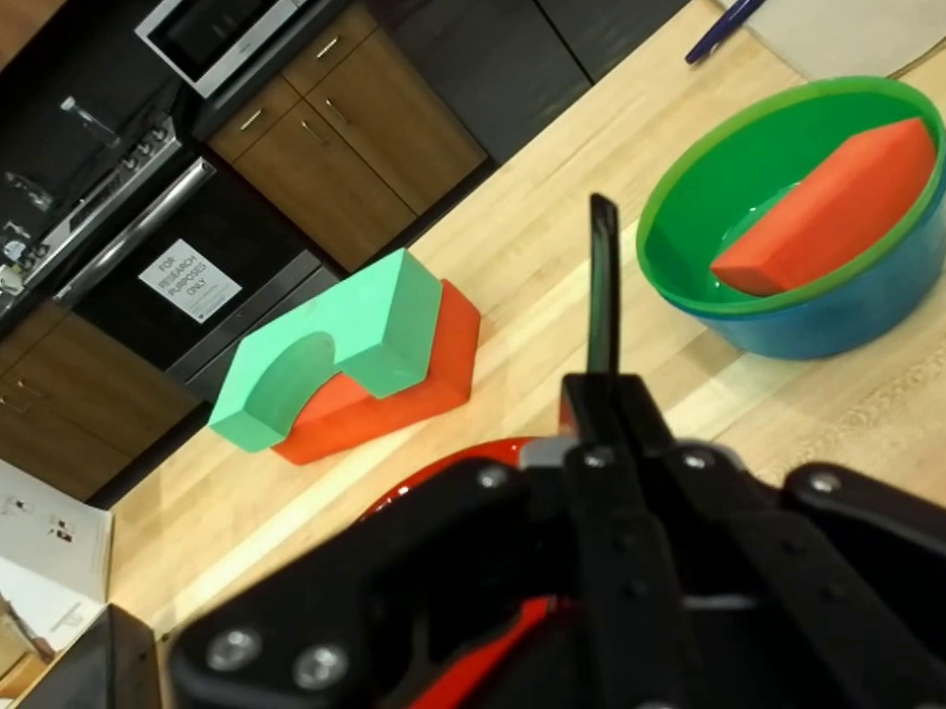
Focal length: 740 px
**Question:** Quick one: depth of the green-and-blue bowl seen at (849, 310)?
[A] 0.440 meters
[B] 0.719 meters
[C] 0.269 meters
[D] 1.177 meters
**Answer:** [C]

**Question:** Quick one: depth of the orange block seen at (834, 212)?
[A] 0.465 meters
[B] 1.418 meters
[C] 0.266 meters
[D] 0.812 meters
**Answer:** [C]

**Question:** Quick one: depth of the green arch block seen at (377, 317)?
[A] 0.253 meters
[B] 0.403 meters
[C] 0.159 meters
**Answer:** [B]

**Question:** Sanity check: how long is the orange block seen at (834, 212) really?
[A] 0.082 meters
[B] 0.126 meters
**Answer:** [A]

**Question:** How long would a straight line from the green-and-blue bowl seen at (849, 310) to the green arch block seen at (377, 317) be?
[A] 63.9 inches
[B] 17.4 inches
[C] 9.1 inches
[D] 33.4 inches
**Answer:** [C]

